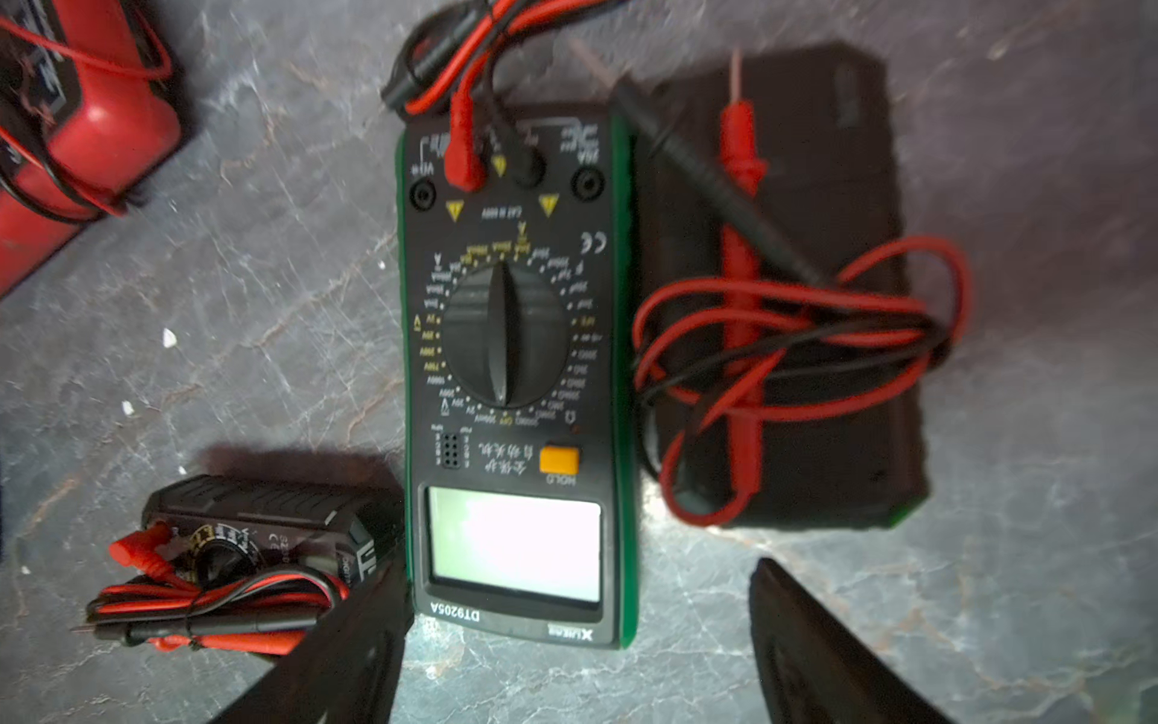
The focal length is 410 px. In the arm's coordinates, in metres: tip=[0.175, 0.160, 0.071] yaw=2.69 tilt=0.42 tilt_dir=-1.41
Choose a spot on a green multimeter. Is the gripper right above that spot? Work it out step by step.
Green multimeter: at (513, 350)
Where the gripper would land: (604, 507)
Offset right in the picture: about -0.030 m
Offset up in the picture: about 0.046 m
Picture right, in the arm's axes = (cos(yaw), sin(yaw)) = (cos(2.69), sin(2.69)) = (-0.900, 0.436)
Picture up, in the arm's axes = (-sin(yaw), cos(yaw)) = (-0.436, -0.900)
Move = offset right * picture right + offset up * picture up = -0.030 * (-0.900, 0.436) + 0.046 * (-0.436, -0.900) = (0.007, -0.054) m
New position = tip + move = (0.175, 0.160) + (0.007, -0.054) = (0.182, 0.106) m
Distance to move = sqrt(0.007^2 + (-0.054)^2) = 0.054 m
Lined up (within 0.02 m)? 0.054 >= 0.02, so no
